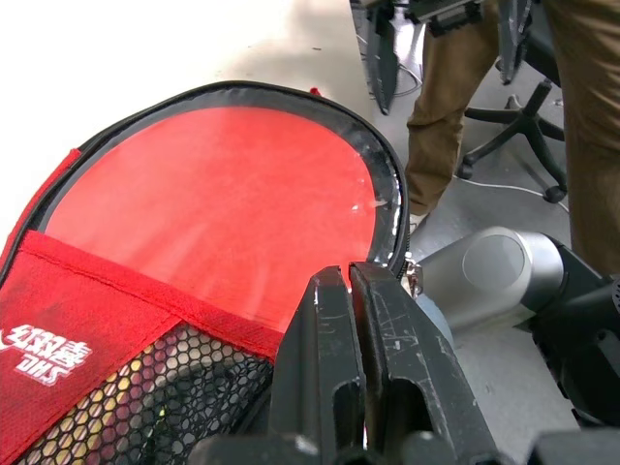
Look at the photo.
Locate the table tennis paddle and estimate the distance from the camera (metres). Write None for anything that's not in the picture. column 214, row 214, 0.176 m
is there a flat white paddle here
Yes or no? No.
